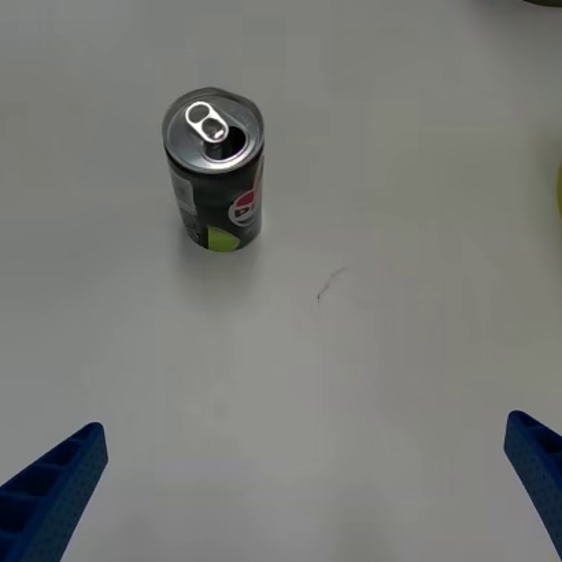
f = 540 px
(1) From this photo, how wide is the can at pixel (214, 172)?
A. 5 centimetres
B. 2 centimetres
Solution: A
